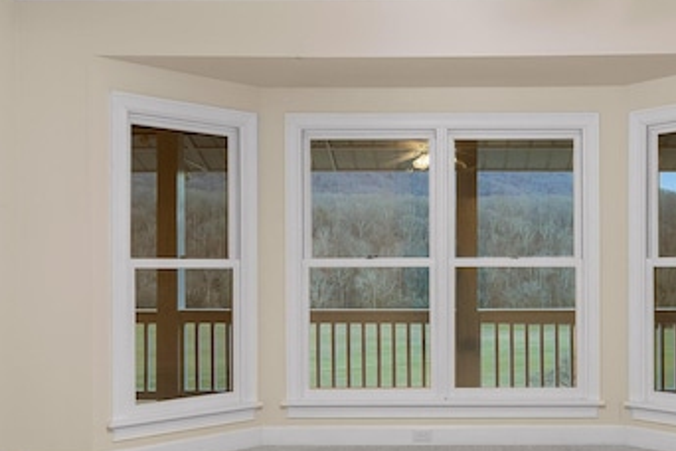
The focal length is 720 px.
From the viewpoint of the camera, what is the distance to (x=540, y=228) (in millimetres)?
4572

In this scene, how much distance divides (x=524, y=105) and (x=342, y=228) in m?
1.41

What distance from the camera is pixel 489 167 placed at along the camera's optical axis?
15.3 ft

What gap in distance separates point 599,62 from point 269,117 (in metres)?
2.06

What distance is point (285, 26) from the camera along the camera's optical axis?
413cm

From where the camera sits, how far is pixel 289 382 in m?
4.60

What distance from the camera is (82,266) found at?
13.6 feet

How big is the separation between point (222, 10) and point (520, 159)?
2003 millimetres

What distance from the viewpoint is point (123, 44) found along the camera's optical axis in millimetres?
4219

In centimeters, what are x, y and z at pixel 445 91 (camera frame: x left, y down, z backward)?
(-69, -84, -459)

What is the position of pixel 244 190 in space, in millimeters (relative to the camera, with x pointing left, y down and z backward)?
(569, -209, -4653)

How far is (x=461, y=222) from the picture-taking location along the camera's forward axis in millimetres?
4659

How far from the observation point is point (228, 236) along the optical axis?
4659mm

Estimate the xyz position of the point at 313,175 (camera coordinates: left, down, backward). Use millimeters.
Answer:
(147, -322, -4784)

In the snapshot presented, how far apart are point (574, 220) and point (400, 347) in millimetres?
1406

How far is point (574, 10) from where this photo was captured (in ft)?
12.7

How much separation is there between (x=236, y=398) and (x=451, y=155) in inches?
80.6

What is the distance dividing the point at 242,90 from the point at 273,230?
2.92ft
